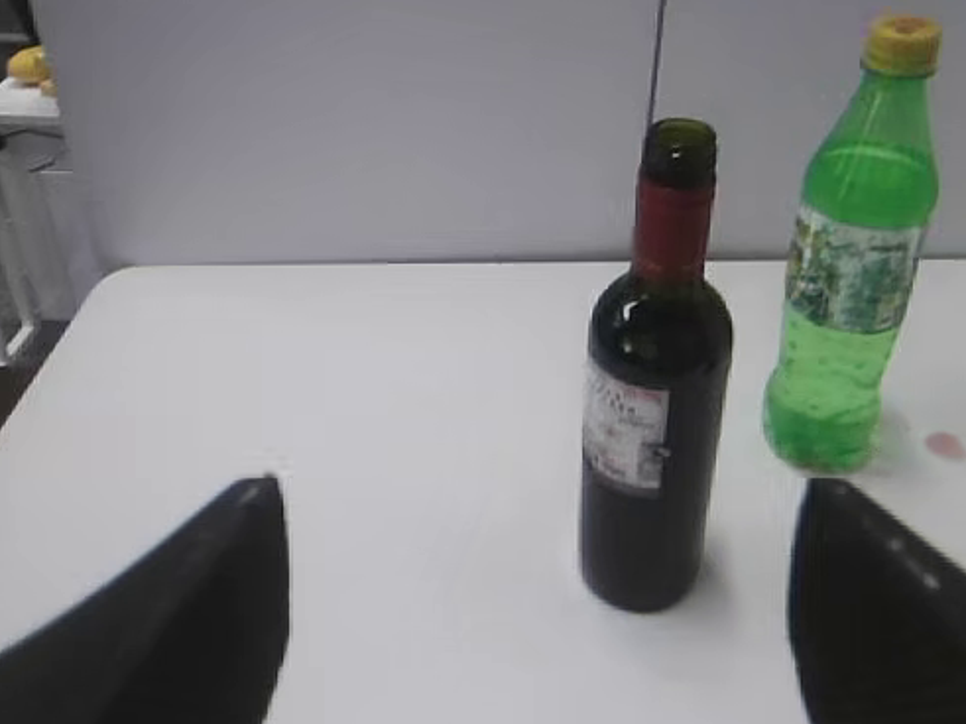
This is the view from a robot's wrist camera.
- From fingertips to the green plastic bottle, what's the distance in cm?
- roughly 37.1 cm
